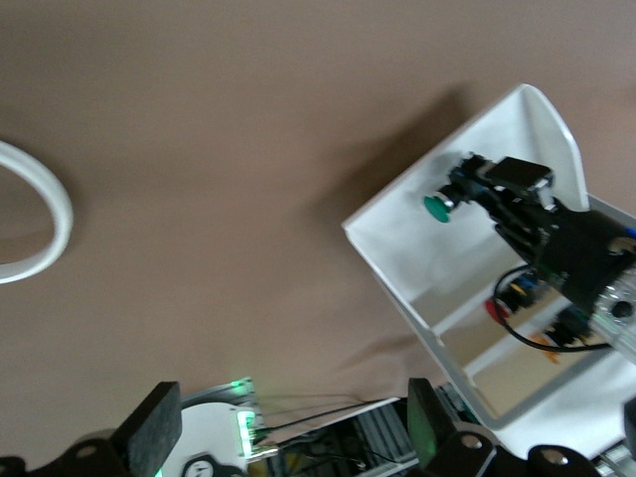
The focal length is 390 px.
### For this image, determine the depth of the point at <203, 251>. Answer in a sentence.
In this image, the depth of the point at <203, 251> is roughly 49.1 centimetres.

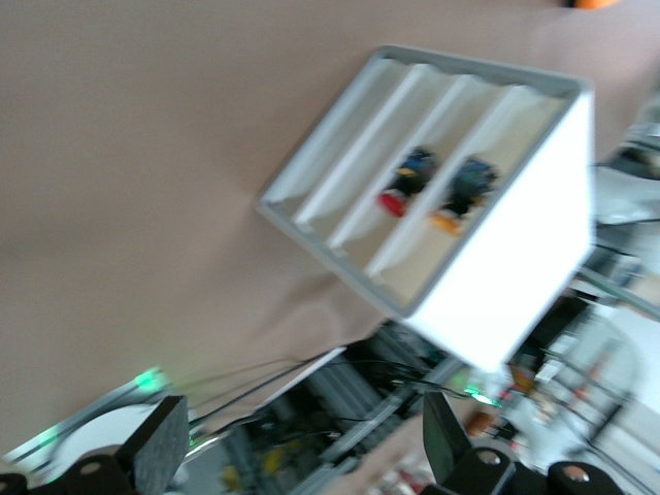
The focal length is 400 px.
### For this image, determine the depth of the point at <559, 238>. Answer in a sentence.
In this image, the depth of the point at <559, 238> is roughly 50.4 centimetres.

